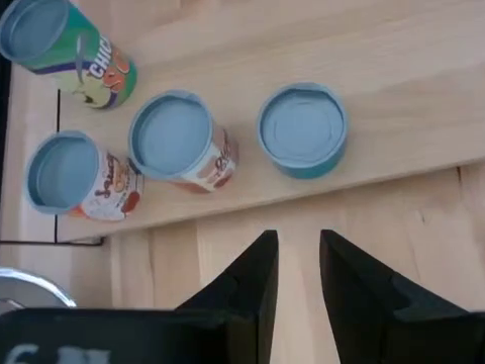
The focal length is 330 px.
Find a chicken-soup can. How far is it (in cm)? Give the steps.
Position in the image: (49, 39)
Edge pixels: (53, 76), (86, 19)
Span in pixels = sqrt((86 - 53)**2 + (76 - 19)**2) = 66 px
True span ~ 5.1 cm
Distance = focal length * true span / span in pixels = 330 * 5.1 / 66 = 25.5 cm
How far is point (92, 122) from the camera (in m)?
0.313
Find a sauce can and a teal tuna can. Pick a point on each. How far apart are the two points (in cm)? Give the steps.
Sauce can: pixel (184, 153), depth ~ 22.3 cm
Teal tuna can: pixel (302, 121), depth ~ 23.7 cm
Difference in the image plane ~ 8.5 cm
Depth difference = 23.7 - 22.3 = 1.4 cm
Straight-line distance = sqrt(difference in the image plane**2 + depth difference**2) = sqrt(8.5**2 + 1.4**2) = 8.6 cm
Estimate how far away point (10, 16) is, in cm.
24.7
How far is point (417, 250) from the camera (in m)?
0.264
